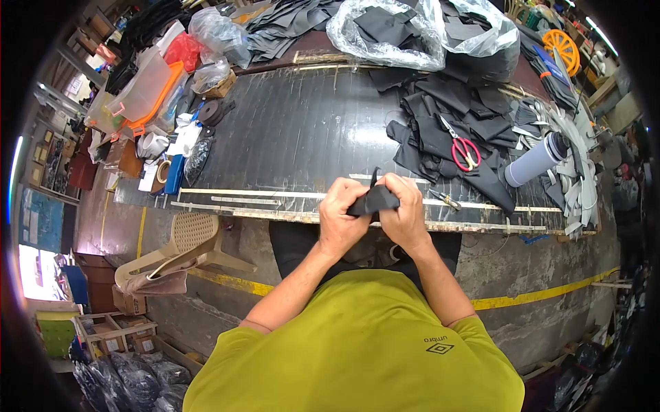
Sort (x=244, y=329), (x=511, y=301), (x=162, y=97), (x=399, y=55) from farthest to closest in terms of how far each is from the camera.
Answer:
(x=511, y=301) → (x=162, y=97) → (x=399, y=55) → (x=244, y=329)

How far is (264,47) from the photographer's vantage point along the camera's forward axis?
2.126 ft

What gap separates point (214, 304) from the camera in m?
1.321

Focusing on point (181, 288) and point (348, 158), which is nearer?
point (348, 158)

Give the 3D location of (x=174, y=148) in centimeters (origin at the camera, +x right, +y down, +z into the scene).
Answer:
(-64.9, -25.5, 64.9)

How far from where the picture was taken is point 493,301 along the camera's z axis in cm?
106.2

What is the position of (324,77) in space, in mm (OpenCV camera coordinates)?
(-39, -490, 659)

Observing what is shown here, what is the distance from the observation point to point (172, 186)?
0.595 metres

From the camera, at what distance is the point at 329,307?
0.320m

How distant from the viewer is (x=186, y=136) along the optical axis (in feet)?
2.165

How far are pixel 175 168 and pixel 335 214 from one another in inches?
26.28

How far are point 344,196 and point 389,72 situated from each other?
58.9 cm

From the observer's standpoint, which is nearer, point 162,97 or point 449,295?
point 449,295

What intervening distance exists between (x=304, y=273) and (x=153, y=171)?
2.706ft

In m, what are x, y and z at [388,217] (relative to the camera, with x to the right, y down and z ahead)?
(0.081, 0.009, 0.314)

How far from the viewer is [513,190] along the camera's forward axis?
1.604 ft

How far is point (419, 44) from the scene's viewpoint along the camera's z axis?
0.544 m

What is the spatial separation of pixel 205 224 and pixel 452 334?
111.5cm

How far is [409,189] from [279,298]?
304mm

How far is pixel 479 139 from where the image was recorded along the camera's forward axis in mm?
509

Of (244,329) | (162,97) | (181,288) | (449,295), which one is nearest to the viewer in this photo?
(244,329)

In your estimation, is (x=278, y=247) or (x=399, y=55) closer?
(x=399, y=55)

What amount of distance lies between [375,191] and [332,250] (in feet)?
0.417
